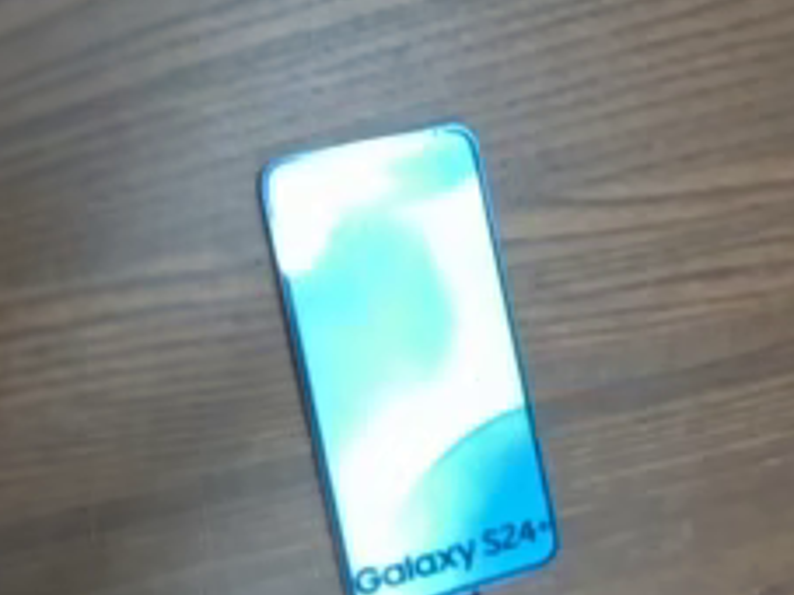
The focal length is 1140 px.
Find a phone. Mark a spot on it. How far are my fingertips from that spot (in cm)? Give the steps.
Where the fingertips would meet: pixel (526, 577), depth ≈ 9.5 cm
Phone: pixel (376, 204), depth ≈ 38.9 cm
Ahead = object depth - fingertip depth = 38.9 - 9.5 = 29.4 cm
Right of the fingertips ≈ -5.4 cm
Down from the fingertips ≈ -2.3 cm
Total distance = sqrt(ahead^2 + right^2 + down^2) = sqrt(29.4^2 + (-5.4)^2 + (-2.3)^2) = 30.0 cm
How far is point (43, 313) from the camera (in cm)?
36.1
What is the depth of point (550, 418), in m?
0.414
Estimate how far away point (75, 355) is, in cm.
36.3
